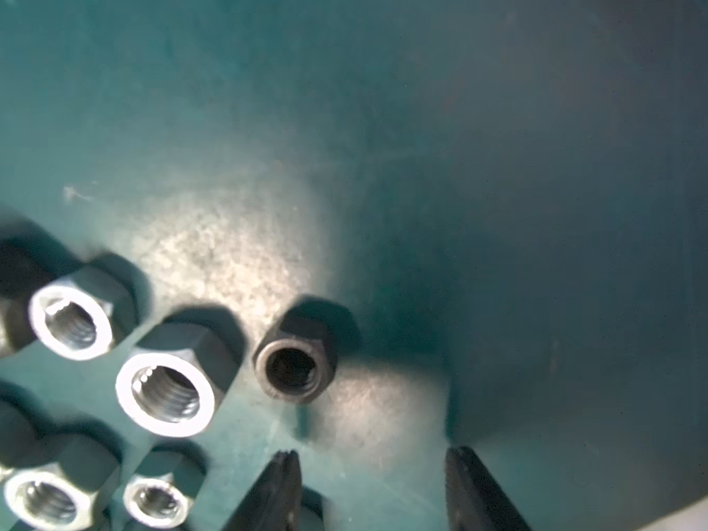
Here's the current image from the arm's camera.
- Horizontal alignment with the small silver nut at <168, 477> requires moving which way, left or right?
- Pretty sure it's left.
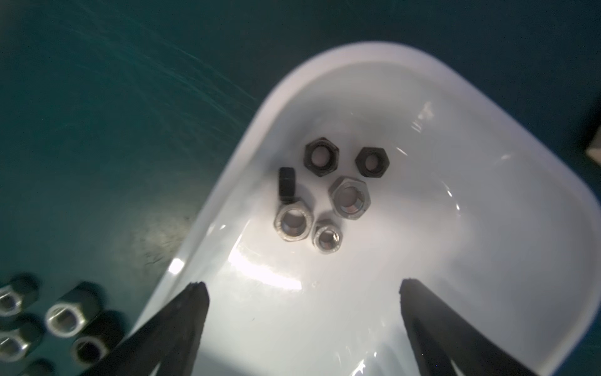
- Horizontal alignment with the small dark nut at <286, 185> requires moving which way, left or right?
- Pretty sure it's left.
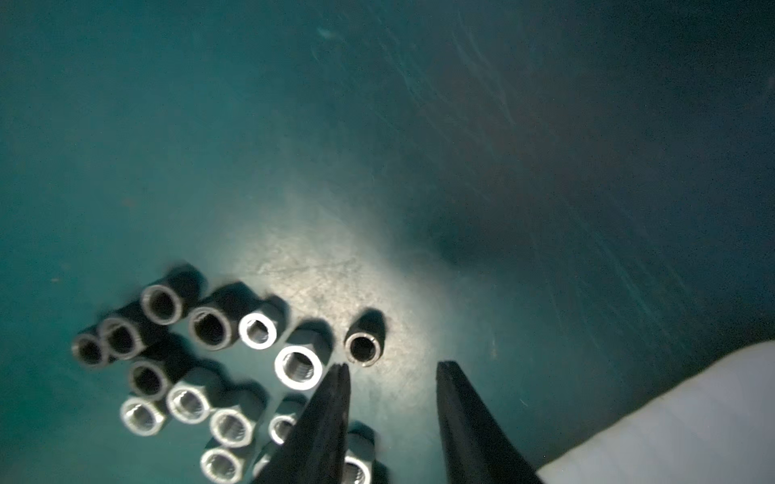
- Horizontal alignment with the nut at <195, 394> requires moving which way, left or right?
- Pretty sure it's left.
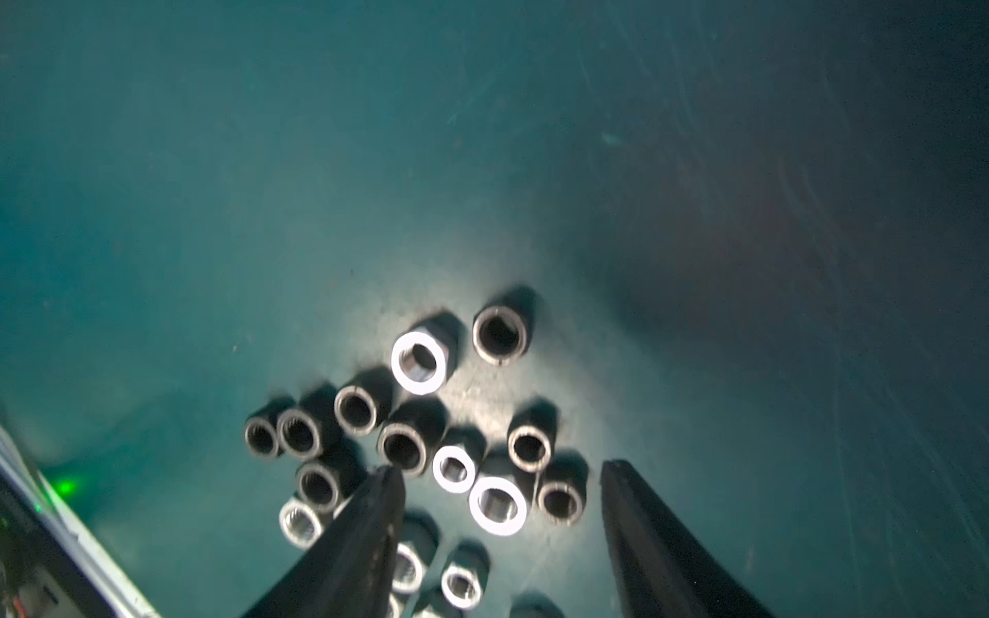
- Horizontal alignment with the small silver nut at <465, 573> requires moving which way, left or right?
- Pretty sure it's left.
